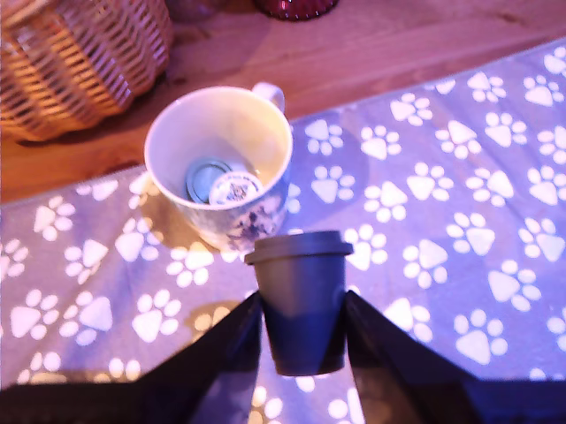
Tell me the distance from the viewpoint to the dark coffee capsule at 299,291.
4.4 inches
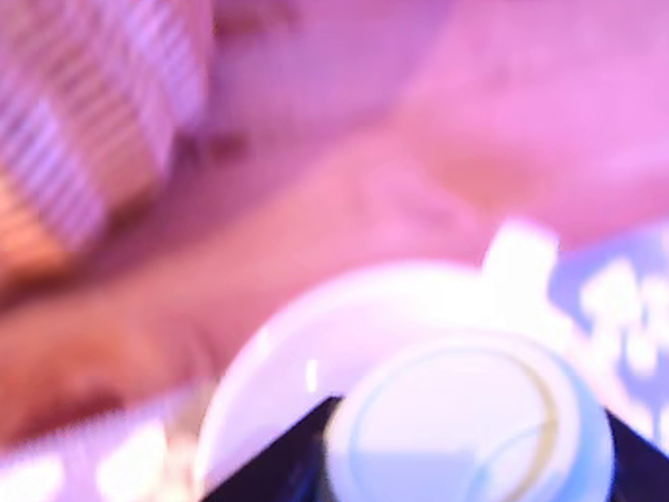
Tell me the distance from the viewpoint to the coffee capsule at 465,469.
4.0 inches
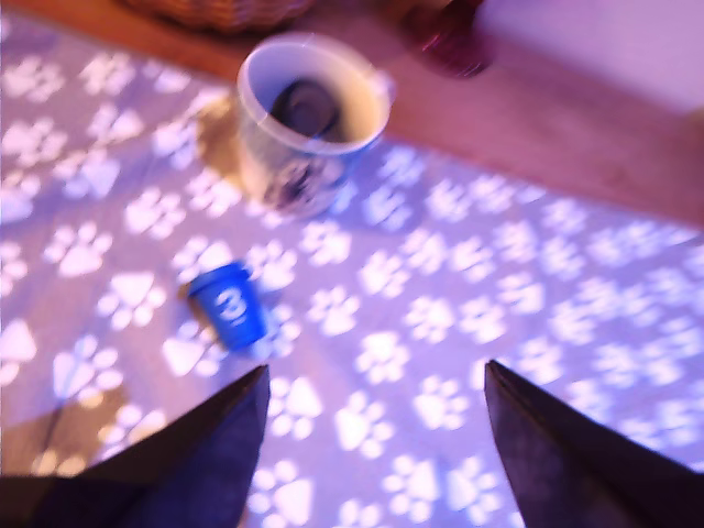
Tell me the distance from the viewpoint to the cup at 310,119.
12.1 inches
